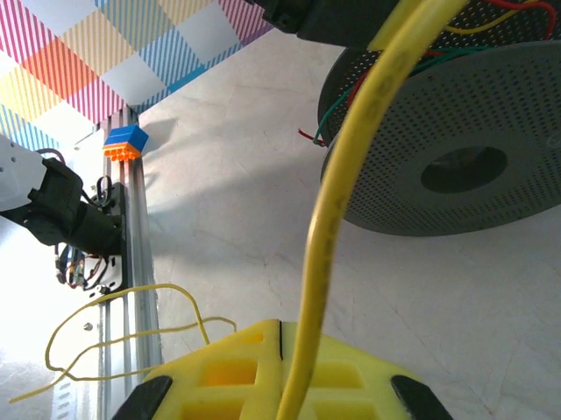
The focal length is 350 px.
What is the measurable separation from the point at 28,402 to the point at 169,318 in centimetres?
22.6

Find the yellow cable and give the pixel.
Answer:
[321, 236]

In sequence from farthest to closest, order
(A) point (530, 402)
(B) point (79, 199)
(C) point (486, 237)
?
1. (B) point (79, 199)
2. (C) point (486, 237)
3. (A) point (530, 402)

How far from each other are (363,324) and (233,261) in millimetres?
167

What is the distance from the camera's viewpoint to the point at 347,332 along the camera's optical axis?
31.8 centimetres

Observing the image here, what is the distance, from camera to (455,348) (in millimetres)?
278

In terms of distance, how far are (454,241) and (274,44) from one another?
1.480 feet

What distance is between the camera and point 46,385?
1.439ft

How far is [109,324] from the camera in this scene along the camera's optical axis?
442 millimetres

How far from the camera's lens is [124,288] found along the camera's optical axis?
45.9 cm

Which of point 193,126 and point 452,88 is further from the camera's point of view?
point 193,126

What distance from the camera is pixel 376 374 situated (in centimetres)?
6.4

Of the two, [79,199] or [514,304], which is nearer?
[514,304]

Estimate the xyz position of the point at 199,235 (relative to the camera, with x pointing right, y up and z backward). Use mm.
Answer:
(-101, -32, -450)

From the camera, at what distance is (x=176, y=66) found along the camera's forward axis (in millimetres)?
671

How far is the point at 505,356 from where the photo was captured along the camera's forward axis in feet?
0.861

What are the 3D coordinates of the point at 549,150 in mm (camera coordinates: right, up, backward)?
(170, 38, -212)

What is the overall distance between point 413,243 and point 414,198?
8.6cm
